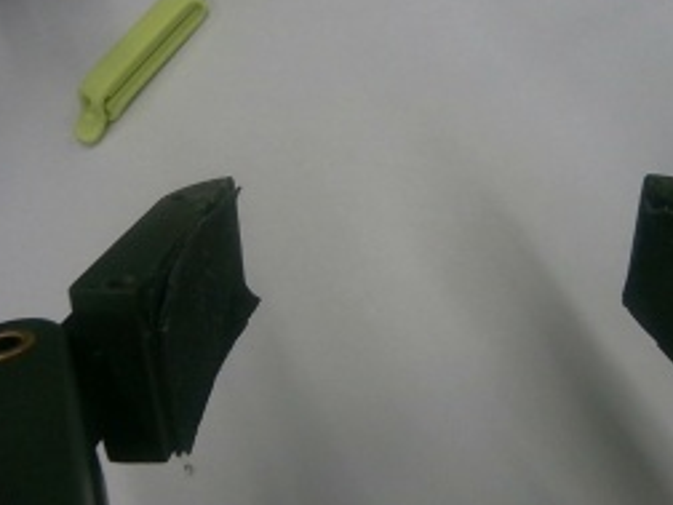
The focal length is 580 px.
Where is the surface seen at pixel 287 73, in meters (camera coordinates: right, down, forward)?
(-0.016, -0.060, 0.196)

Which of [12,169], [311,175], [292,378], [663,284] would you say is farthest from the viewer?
[12,169]

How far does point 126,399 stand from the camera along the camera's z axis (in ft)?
0.208

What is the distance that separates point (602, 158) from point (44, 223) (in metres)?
0.181

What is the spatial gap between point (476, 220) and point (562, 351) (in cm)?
4.1

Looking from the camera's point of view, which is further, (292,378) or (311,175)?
(311,175)

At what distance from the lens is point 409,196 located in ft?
0.542

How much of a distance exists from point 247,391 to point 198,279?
9.8cm

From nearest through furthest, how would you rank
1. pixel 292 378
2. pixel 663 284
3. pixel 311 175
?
1. pixel 663 284
2. pixel 292 378
3. pixel 311 175

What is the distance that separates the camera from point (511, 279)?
148mm

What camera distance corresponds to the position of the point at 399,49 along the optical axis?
0.606 feet

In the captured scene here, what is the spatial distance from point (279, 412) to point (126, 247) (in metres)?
0.098

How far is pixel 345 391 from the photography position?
15.2cm

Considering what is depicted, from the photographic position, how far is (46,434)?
5.3 cm

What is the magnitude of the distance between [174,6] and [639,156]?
6.45 inches

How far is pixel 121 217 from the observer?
19.8 centimetres

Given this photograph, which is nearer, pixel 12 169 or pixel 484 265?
pixel 484 265

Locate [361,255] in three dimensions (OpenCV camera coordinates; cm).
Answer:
(0.7, 0.1, 16.4)

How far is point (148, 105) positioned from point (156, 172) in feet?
0.094

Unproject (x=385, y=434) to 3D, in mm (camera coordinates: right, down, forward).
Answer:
(13, 45, 145)

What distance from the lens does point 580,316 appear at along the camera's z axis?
0.139 metres

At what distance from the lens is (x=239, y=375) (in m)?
0.164

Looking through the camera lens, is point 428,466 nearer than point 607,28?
Yes
